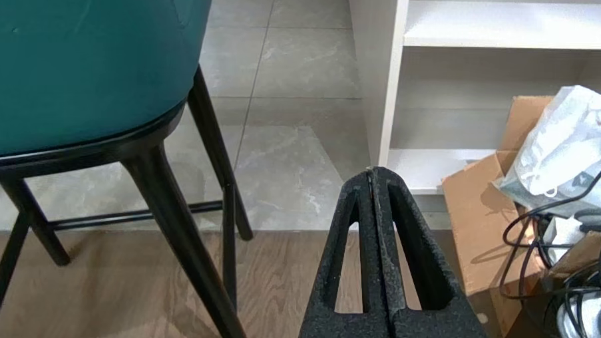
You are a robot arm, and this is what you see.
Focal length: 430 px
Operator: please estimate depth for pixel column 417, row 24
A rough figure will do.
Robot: 0.74 m
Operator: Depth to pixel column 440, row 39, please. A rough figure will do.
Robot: 0.71 m
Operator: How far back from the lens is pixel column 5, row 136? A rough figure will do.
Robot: 0.32 m
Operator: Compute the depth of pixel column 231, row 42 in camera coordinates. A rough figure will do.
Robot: 1.75 m
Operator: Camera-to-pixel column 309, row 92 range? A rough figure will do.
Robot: 1.46 m
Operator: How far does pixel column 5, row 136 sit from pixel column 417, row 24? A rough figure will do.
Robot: 0.63 m
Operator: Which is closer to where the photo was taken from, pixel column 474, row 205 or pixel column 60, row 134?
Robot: pixel column 60, row 134
